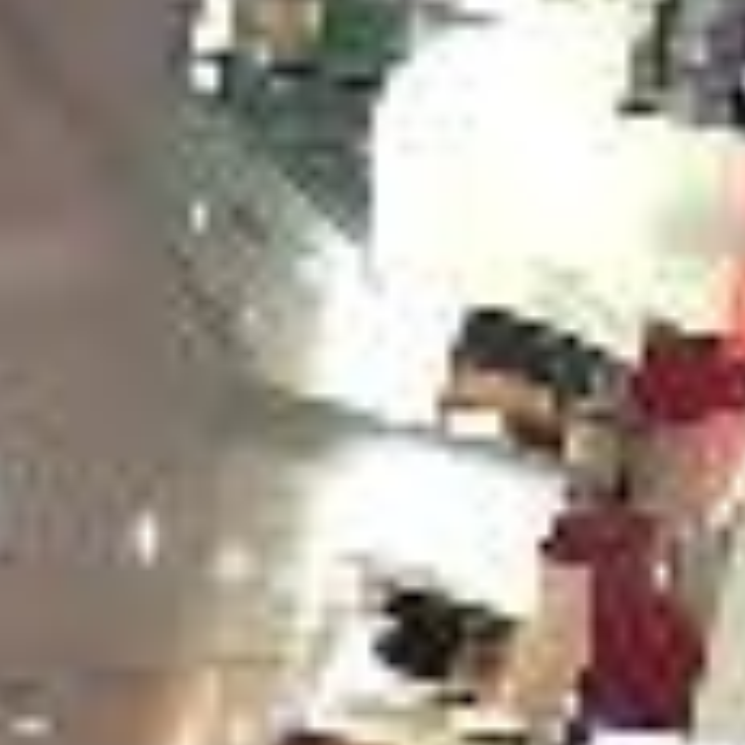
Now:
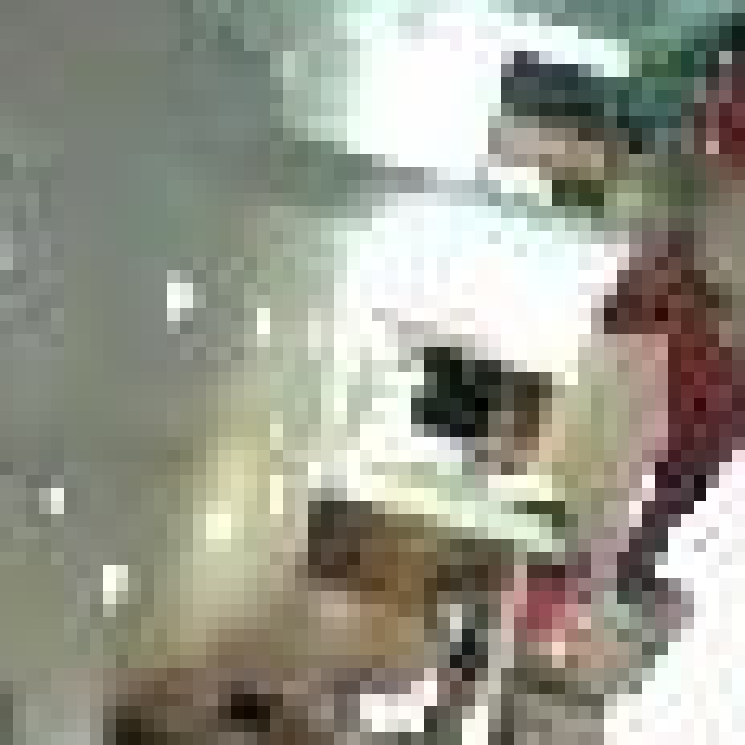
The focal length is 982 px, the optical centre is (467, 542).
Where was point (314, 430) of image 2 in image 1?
[279, 670]
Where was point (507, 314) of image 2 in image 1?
[467, 556]
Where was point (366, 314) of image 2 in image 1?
[331, 558]
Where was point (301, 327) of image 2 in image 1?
[269, 570]
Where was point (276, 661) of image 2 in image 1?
out of view
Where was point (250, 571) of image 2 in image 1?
out of view
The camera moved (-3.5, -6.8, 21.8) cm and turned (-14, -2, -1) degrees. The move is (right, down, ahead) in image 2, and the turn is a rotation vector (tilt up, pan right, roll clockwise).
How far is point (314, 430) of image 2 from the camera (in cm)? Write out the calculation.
In image 1: (279, 670)
Lens distortion: small
Without the rotation = (279, 670) rotated by (14, 2, 1) degrees = (315, 426)
Disparity in y = 426 - 430 = -4 px, too small to triangulate
Estimated depth: about 610.3 cm
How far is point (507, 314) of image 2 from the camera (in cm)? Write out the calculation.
In image 1: (467, 556)
Lens distortion: small
Without the rotation = (467, 556) rotated by (14, 2, 1) degrees = (504, 312)
Disparity in x = 504 - 507 = -3 px, too small to triangulate
Estimated depth: about 574.4 cm
